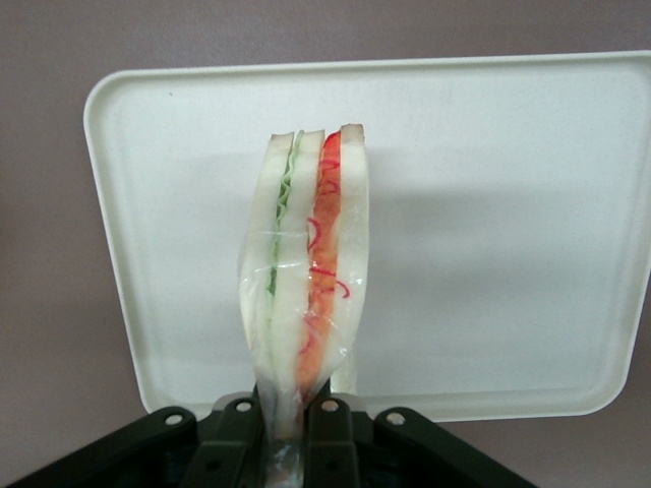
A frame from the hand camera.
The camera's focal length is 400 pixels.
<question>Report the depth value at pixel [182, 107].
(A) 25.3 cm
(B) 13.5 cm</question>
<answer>A</answer>
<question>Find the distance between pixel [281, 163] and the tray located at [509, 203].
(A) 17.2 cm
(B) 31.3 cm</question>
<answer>A</answer>
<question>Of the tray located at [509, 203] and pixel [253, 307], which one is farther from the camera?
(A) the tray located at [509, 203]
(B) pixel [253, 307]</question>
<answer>A</answer>
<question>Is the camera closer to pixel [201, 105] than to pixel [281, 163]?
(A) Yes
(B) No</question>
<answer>B</answer>
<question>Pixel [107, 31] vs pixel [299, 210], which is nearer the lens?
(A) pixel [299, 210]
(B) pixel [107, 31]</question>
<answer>A</answer>
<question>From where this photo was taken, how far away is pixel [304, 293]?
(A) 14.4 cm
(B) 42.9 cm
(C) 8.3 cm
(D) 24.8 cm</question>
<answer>A</answer>
